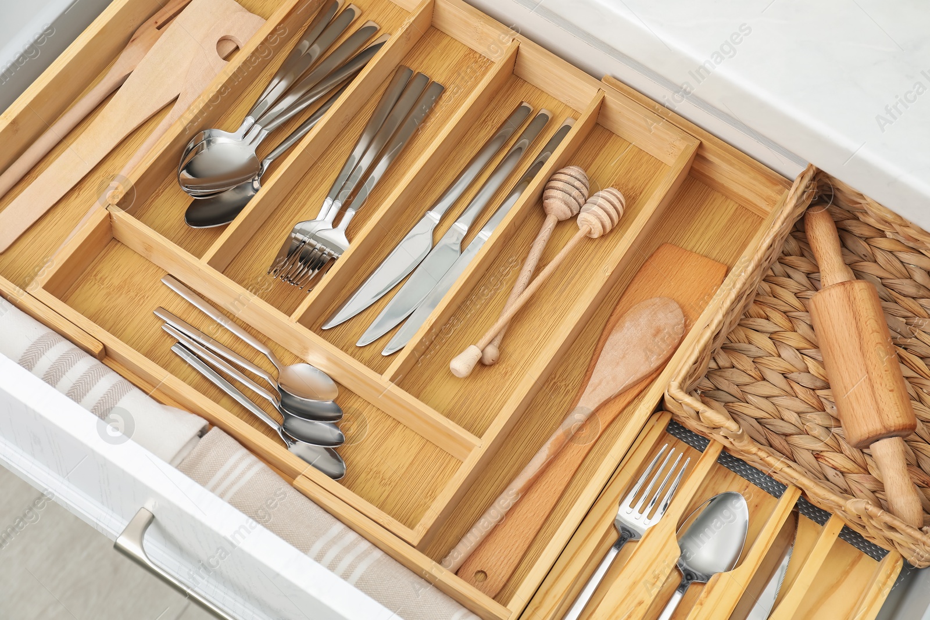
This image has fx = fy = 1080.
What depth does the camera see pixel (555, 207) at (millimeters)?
around 800 millimeters
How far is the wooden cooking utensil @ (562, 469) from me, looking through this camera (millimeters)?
around 759 millimeters
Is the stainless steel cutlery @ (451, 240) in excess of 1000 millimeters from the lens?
no
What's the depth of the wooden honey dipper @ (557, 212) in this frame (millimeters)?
around 804 millimeters
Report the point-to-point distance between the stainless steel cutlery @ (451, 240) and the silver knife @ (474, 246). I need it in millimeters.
around 18 millimeters
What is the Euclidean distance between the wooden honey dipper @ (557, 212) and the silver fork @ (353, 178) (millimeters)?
around 156 millimeters
